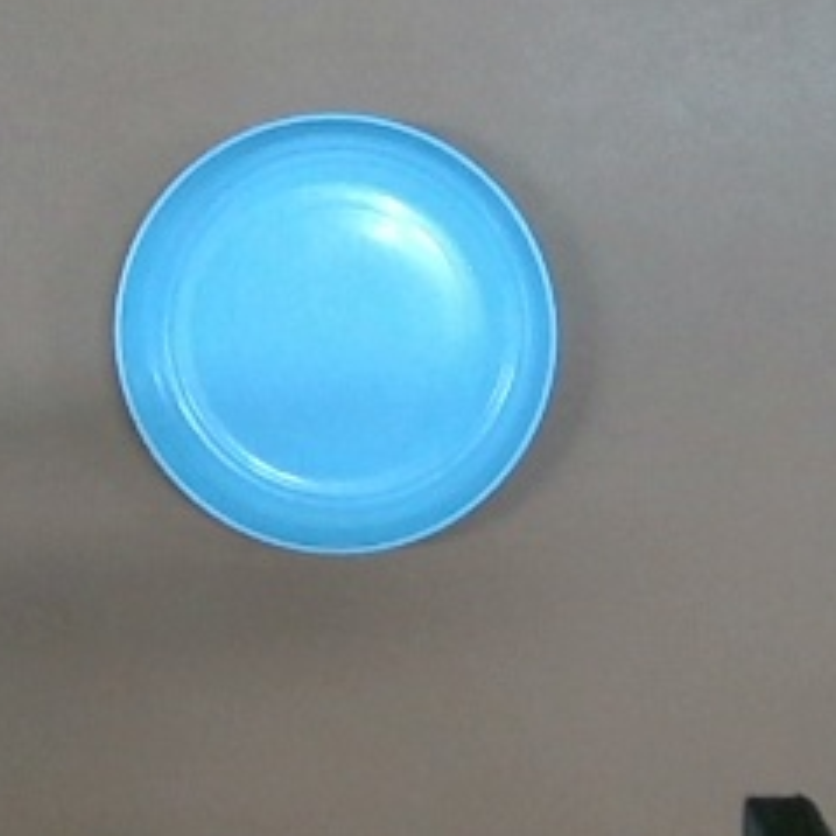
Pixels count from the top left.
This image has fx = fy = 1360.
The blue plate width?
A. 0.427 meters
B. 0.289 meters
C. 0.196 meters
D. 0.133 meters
C
